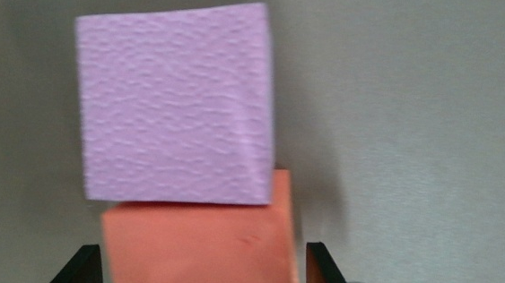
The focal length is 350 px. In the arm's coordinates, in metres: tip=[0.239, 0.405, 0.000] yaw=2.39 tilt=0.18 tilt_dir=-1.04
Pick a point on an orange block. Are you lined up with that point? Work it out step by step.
Orange block: at (199, 272)
Spot straight below the gripper: (204, 247)
Offset right in the picture ≈ 0.010 m
Offset up in the picture ≈ 0.013 m (measured in the arm's xy plane; from this camera angle, the point appears below the landing spot)
Picture right, in the arm's axes = (cos(yaw), sin(yaw)) = (cos(2.39), sin(2.39)) = (-0.731, 0.683)
Picture up, in the arm's axes = (-sin(yaw), cos(yaw)) = (-0.683, -0.731)
Move = offset right × picture right + offset up × picture up = 0.010 × (-0.731, 0.683) + 0.013 × (-0.683, -0.731) = (-0.016, -0.003) m
New position = tip + move = (0.239, 0.405) + (-0.016, -0.003) = (0.223, 0.402) m
Length of the move = √((-0.016)² + (-0.003)²) = 0.016 m
Lined up (within 0.02 m)? 0.016 < 0.02, so yes
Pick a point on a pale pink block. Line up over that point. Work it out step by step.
Pale pink block: at (173, 103)
Spot straight below the gripper: (204, 247)
Offset right in the picture ≈ 0.004 m
Offset up in the picture ≈ 0.070 m
Picture right, in the arm's axes = (cos(yaw), sin(yaw)) = (cos(2.39), sin(2.39)) = (-0.731, 0.683)
Picture up, in the arm's axes = (-sin(yaw), cos(yaw)) = (-0.683, -0.731)
Move = offset right × picture right + offset up × picture up = 0.004 × (-0.731, 0.683) + 0.070 × (-0.683, -0.731) = (-0.051, -0.048) m
New position = tip + move = (0.239, 0.405) + (-0.051, -0.048) = (0.188, 0.357) m
Length of the move = √((-0.051)² + (-0.048)²) = 0.070 m
Lined up to begin with (within 0.02 m)? 0.070 ≥ 0.02, so no
